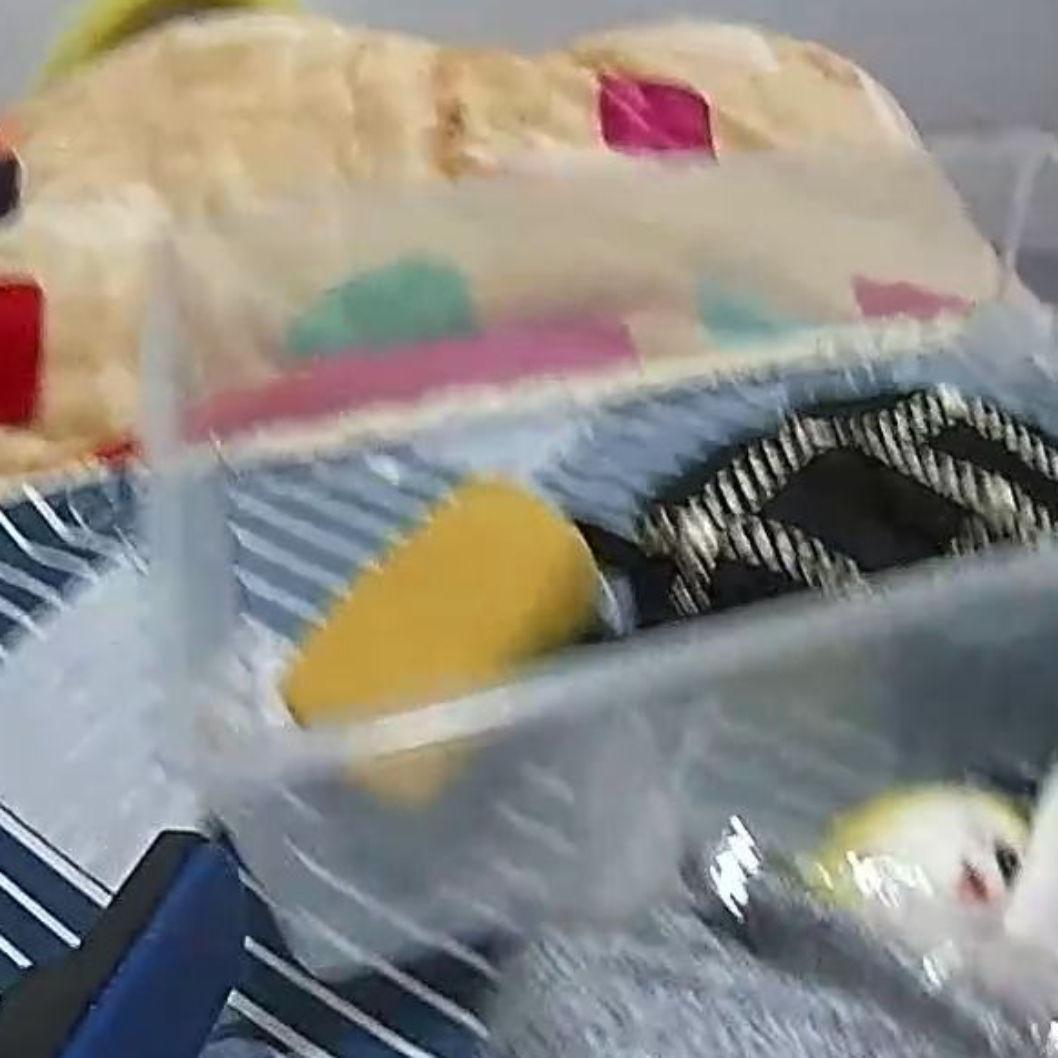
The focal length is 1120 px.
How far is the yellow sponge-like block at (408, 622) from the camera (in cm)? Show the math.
Actual size: about 6.4 cm
Edge pixels: (281, 691), (578, 532)
Apparent size = sqrt((578 - 281)^2 + (691 - 532)^2) = 337 px
Depth = focal length * actual size / apparent size = 1120 * 6.4 / 337 = 21.3 cm
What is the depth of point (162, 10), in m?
1.239
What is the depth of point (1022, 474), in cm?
25.9
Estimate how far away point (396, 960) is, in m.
0.191
